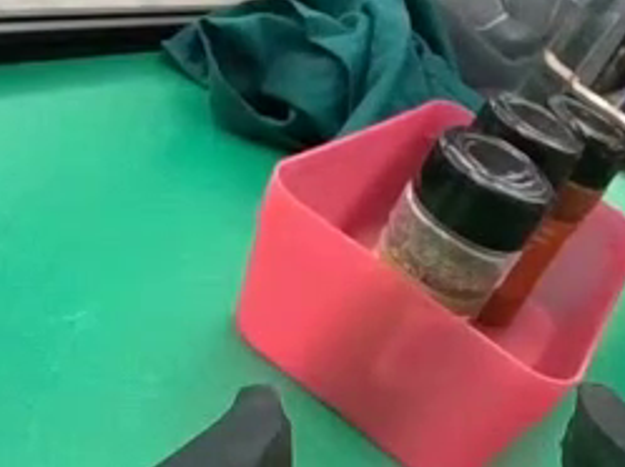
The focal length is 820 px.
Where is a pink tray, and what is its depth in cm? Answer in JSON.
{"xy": [445, 385], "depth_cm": 29.8}
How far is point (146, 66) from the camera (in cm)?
52.1
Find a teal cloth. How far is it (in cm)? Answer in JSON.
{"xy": [317, 59], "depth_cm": 50.0}
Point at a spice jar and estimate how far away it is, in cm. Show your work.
Location: (478, 197)
Edges: (412, 182), (518, 253)
Size in pixels = sqrt((518 - 412)^2 + (253 - 182)^2) = 128 px
True size: about 4.6 cm
Distance = focal length * true size / size in pixels = 820 * 4.6 / 128 = 29.5 cm
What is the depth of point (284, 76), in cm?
49.9
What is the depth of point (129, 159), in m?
0.438
